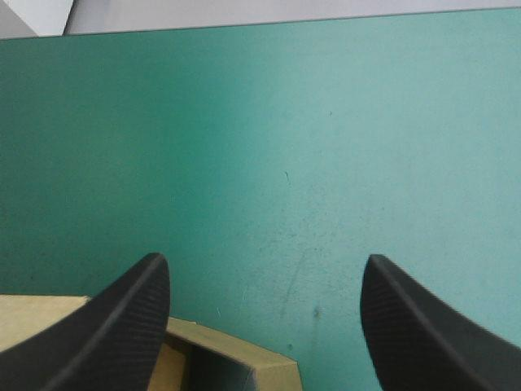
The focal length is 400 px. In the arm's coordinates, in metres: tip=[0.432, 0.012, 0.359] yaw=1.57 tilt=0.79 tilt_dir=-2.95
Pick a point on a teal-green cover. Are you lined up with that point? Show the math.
Teal-green cover: at (269, 155)
Going straight down, the gripper lands at: (315, 330)
Error right in the image ≈ -0.045 m
Error up in the image ≈ 0.185 m
Image right, in the arm's axes = (cos(yaw), sin(yaw)) = (cos(1.57), sin(1.57)) = (0.001, 1.000)
Image up, in the arm's axes = (-sin(yaw), cos(yaw)) = (-1.000, 0.001)
Move = error right · image right + error up · image up = -0.045 · (0.001, 1.000) + 0.185 · (-1.000, 0.001) = (-0.185, -0.045) m
Goal = tip + move = (0.432, 0.012) + (-0.185, -0.045) = (0.247, -0.033) m
Length of the move = √((-0.185)² + (-0.045)²) = 0.190 m
Lined up (within 0.02 m)? 0.190 ≥ 0.02, so no
